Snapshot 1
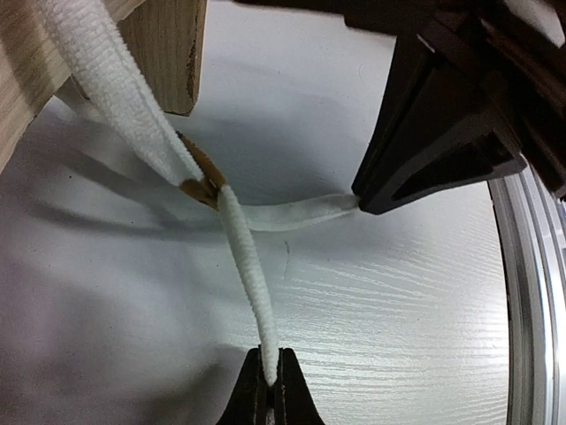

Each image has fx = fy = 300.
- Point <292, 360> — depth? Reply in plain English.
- Around 3.2 inches.
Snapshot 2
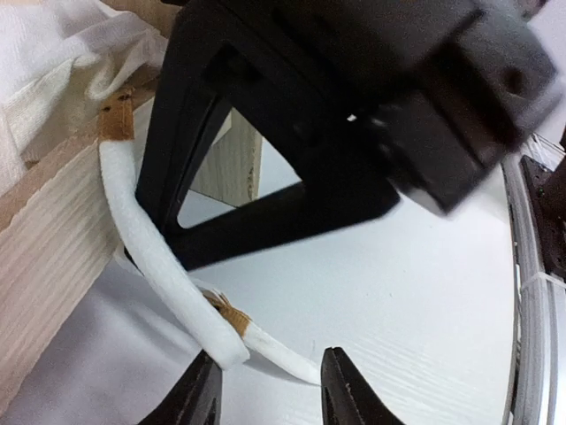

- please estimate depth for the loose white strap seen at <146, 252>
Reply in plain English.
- Somewhere near 3.3 inches.
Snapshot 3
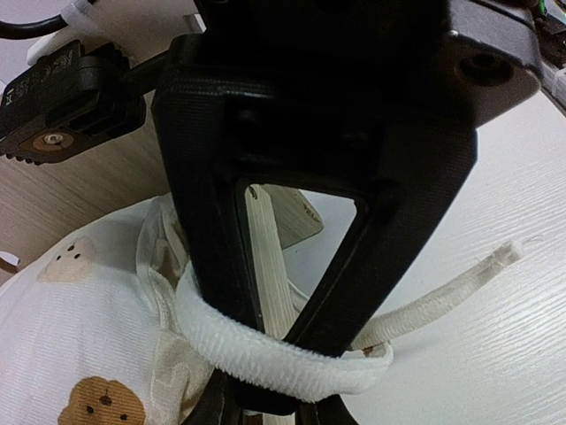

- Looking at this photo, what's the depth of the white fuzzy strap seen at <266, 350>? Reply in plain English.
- Approximately 2.4 inches.
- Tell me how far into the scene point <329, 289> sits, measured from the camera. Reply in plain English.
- Its depth is about 2.4 inches.
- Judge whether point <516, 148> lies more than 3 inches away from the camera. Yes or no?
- yes
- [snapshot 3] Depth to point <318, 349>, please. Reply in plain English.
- Roughly 2.5 inches.
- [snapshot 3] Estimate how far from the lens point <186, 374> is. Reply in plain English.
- Around 4.4 inches.
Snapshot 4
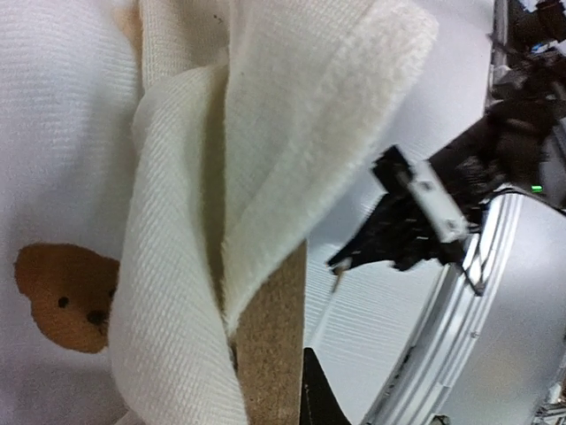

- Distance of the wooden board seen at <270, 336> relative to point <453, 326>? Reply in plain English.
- My estimate is 15.1 inches.
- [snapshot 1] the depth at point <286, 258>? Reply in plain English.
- 5.2 inches, roughly.
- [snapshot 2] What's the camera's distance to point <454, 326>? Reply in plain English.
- The camera is 7.0 inches from point <454, 326>.
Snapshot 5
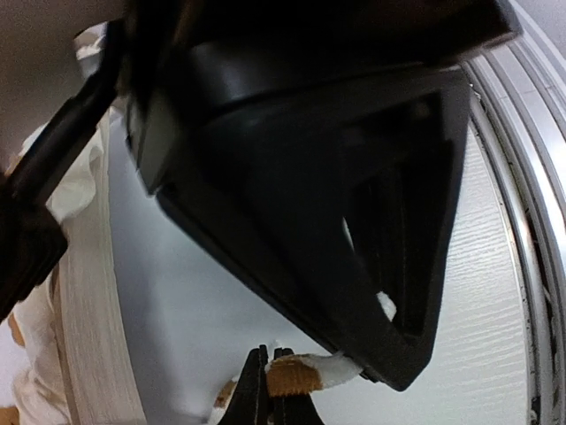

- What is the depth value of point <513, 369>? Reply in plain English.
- 5.2 inches, roughly.
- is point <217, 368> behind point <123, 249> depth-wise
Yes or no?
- no
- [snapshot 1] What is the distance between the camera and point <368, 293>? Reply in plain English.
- It's roughly 5.2 inches from the lens.
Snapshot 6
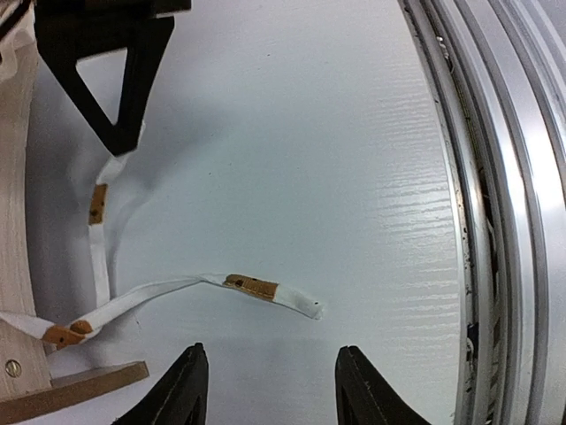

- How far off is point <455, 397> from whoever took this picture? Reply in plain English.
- The camera is 5.0 inches from point <455, 397>.
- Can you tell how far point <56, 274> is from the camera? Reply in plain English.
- About 9.4 inches from the camera.
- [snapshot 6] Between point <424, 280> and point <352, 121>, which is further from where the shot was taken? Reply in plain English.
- Point <352, 121> is the more distant one.
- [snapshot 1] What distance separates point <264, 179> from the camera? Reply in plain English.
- 5.8 inches.
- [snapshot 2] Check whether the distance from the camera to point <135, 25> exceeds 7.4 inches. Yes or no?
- no
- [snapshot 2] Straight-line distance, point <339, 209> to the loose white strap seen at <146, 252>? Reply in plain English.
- Best guess: 2.3 inches.
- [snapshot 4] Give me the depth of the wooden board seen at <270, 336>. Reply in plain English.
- Roughly 2.7 inches from the viewpoint.
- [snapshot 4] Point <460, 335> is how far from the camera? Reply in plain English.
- Estimated at 13.2 inches.
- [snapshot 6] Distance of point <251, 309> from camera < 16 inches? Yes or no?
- yes
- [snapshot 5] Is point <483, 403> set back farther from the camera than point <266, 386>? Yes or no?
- yes
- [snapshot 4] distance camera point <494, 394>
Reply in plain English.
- 14.2 inches or so.
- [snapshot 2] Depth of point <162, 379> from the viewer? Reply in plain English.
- Depth: 5.6 inches.
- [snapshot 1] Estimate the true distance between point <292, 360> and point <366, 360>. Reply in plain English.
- Somewhere around 2.1 inches.
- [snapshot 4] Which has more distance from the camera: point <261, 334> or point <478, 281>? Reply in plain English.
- The farther one is point <478, 281>.
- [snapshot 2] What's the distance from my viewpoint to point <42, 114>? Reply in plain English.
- The camera is 3.3 inches from point <42, 114>.
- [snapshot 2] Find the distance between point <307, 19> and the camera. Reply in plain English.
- Somewhere near 1.7 inches.
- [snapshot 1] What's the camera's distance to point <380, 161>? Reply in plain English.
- Estimated at 4.7 inches.
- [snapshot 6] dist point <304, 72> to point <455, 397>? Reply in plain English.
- Best guess: 9.0 inches.
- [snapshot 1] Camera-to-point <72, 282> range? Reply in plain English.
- Point <72, 282> sits about 4.1 inches away.
